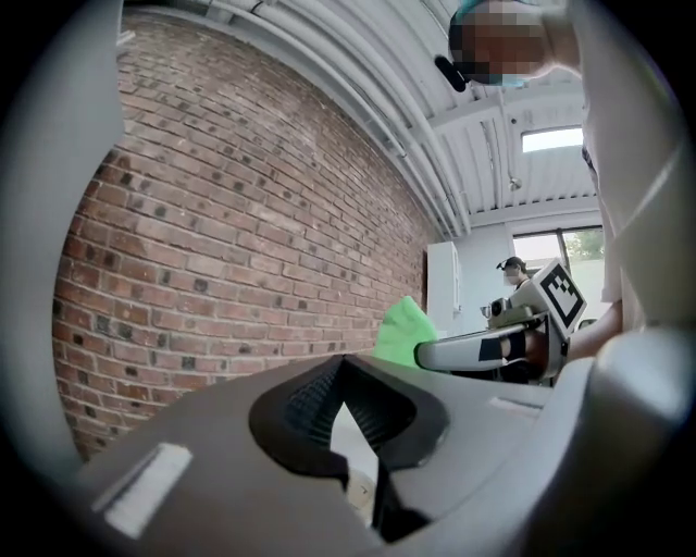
Let me know whether point <437, 165> is farther from the camera than 400 centimeters. no
Give me the depth of the cloth. (in cm) Number only. If it isn't there, say can't see it. 16.8
